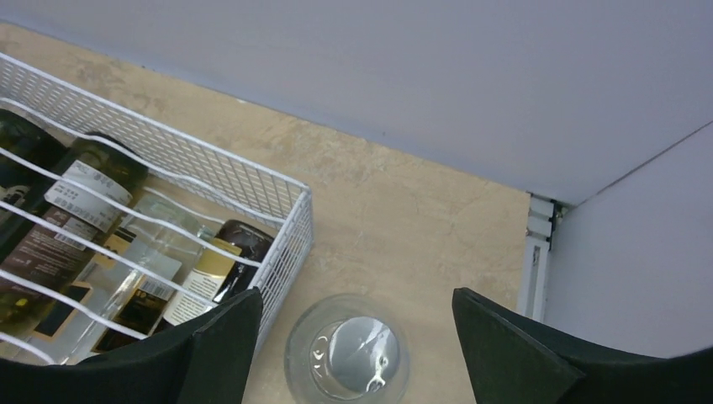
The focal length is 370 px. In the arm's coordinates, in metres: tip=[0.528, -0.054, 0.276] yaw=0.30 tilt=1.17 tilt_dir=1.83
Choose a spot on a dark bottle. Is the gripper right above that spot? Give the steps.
Dark bottle: pixel (43, 257)
Spot straight below the gripper: (332, 346)
Offset right in the picture: about -0.262 m
Offset up in the picture: about 0.067 m
Picture right, in the arm's axes = (cos(yaw), sin(yaw)) = (cos(0.30), sin(0.30)) = (0.955, 0.296)
Picture up, in the arm's axes = (-sin(yaw), cos(yaw)) = (-0.296, 0.955)
Move = offset right * picture right + offset up * picture up = -0.262 * (0.955, 0.296) + 0.067 * (-0.296, 0.955) = (-0.270, -0.014) m
Goal = tip + move = (0.528, -0.054) + (-0.270, -0.014) = (0.258, -0.068) m
Length of the move = sqrt((-0.270)^2 + (-0.014)^2) = 0.270 m
Lined up (within 0.02 m)? 0.270 >= 0.02, so no
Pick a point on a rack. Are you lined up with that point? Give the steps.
Rack: pixel (211, 172)
Spot straight below the gripper: (332, 346)
Offset right in the picture: about -0.123 m
Offset up in the picture: about 0.147 m
Picture right, in the arm's axes = (cos(yaw), sin(yaw)) = (cos(0.30), sin(0.30)) = (0.955, 0.296)
Picture up, in the arm's axes = (-sin(yaw), cos(yaw)) = (-0.296, 0.955)
Move = offset right * picture right + offset up * picture up = -0.123 * (0.955, 0.296) + 0.147 * (-0.296, 0.955) = (-0.161, 0.104) m
Goal = tip + move = (0.528, -0.054) + (-0.161, 0.104) = (0.367, 0.050) m
Length of the move = sqrt((-0.161)^2 + 0.104^2) = 0.192 m
Lined up (within 0.02 m)? 0.192 >= 0.02, so no
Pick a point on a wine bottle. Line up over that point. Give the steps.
Wine bottle: pixel (219, 278)
Spot straight below the gripper: (332, 346)
Offset right in the picture: about -0.103 m
Offset up in the picture: about 0.049 m
Picture right, in the arm's axes = (cos(yaw), sin(yaw)) = (cos(0.30), sin(0.30)) = (0.955, 0.296)
Picture up, in the arm's axes = (-sin(yaw), cos(yaw)) = (-0.296, 0.955)
Move = offset right * picture right + offset up * picture up = -0.103 * (0.955, 0.296) + 0.049 * (-0.296, 0.955) = (-0.113, 0.016) m
Goal = tip + move = (0.528, -0.054) + (-0.113, 0.016) = (0.415, -0.038) m
Length of the move = sqrt((-0.113)^2 + 0.016^2) = 0.114 m
Lined up before moving (within 0.02 m)? 0.114 >= 0.02, so no
